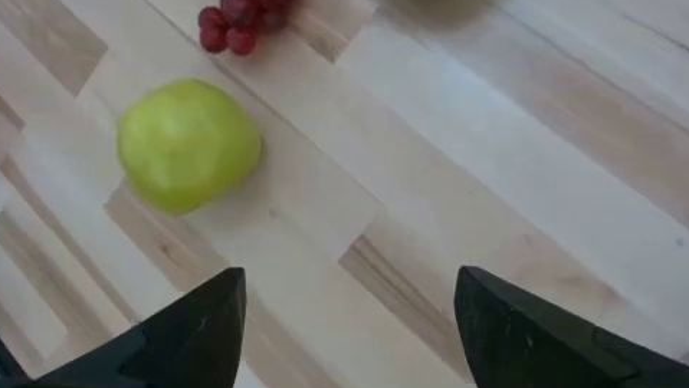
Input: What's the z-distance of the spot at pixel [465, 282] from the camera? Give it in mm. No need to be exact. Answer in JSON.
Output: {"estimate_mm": 104}
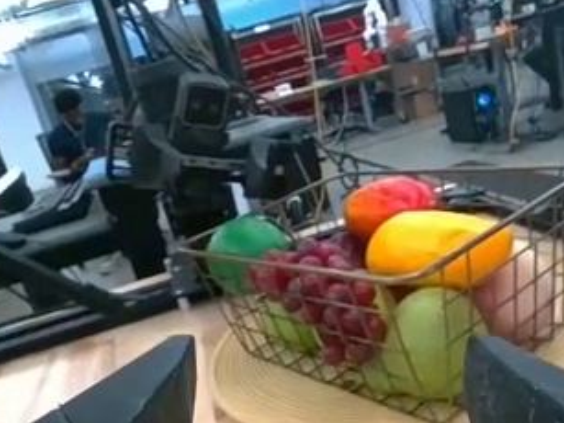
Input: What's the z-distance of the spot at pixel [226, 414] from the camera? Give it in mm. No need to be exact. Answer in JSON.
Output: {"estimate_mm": 486}
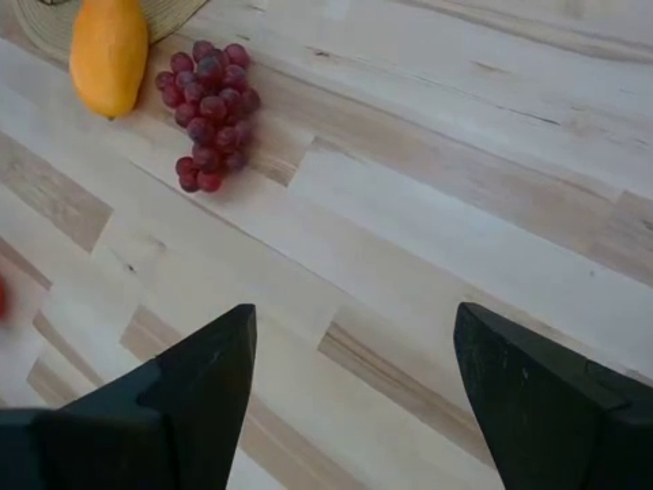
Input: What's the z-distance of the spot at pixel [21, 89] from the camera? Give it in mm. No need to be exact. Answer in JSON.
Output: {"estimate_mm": 476}
